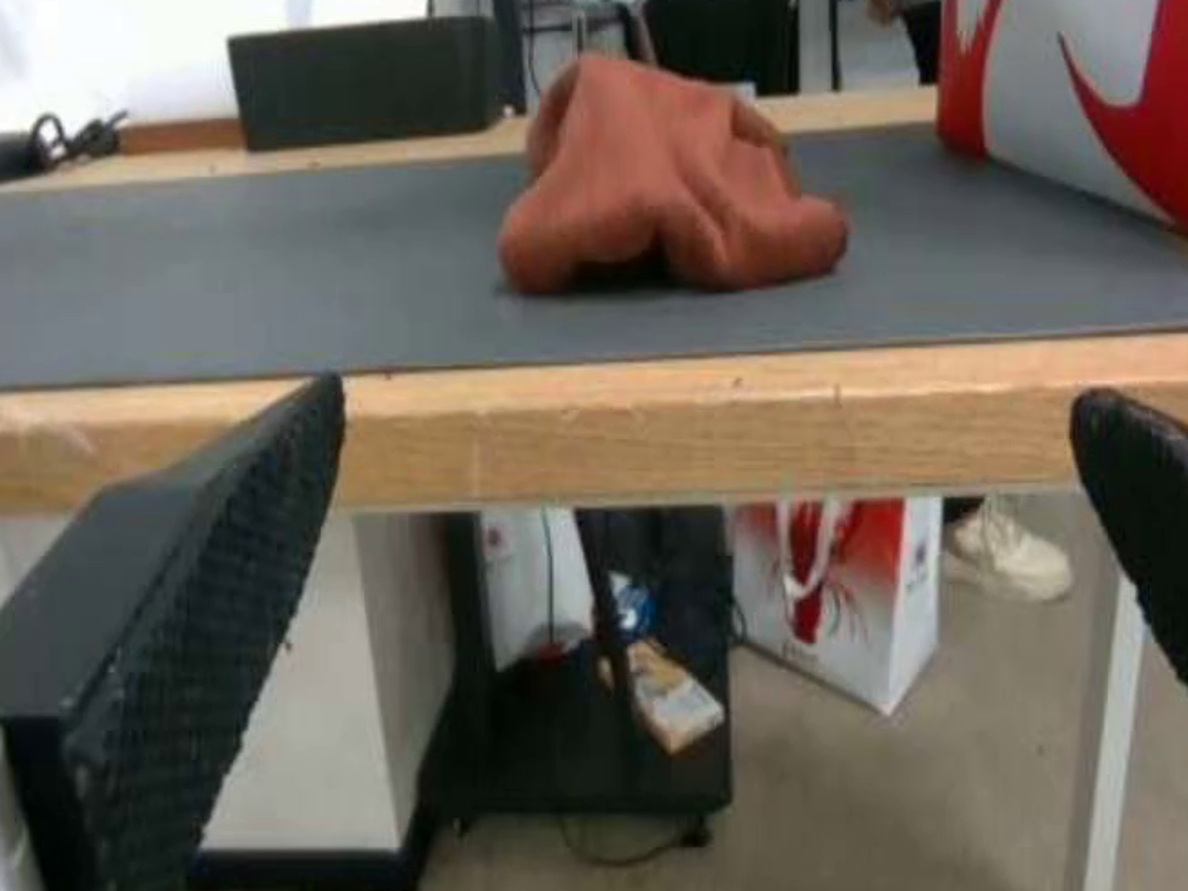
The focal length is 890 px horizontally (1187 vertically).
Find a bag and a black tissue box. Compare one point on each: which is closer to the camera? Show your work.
Bag: pixel (837, 573), depth ≈ 142.1 cm
Black tissue box: pixel (405, 77), depth ≈ 83.4 cm
Depths: 83.4 < 142.1
Closer: black tissue box
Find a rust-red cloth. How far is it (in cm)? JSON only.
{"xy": [655, 163], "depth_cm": 33.0}
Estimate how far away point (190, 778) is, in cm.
8.5
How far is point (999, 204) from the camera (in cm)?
40.6
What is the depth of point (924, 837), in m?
1.195
